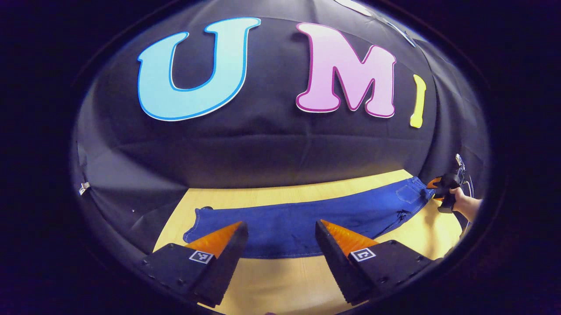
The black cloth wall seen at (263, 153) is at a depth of 0.370 m.
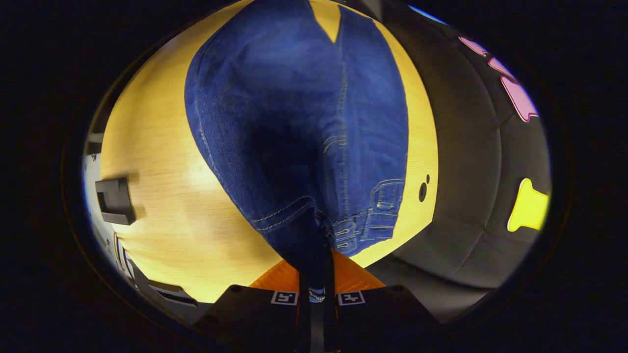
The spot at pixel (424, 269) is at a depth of 0.408 m.
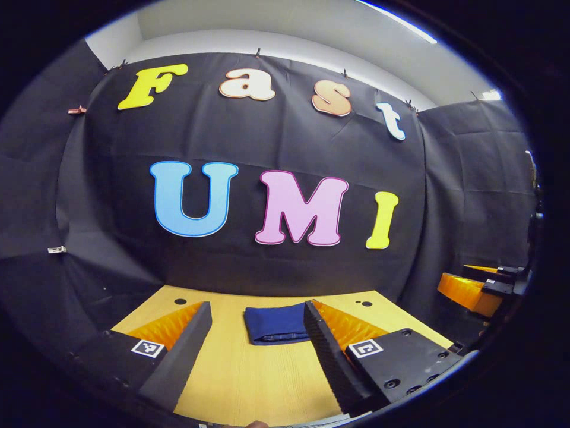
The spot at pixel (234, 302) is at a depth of 0.689 m.
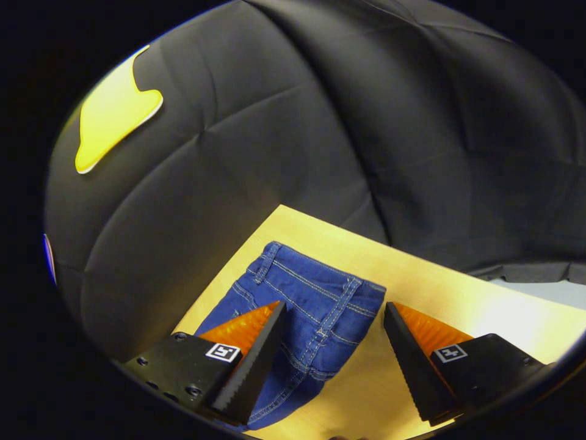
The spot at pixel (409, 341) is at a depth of 0.069 m.
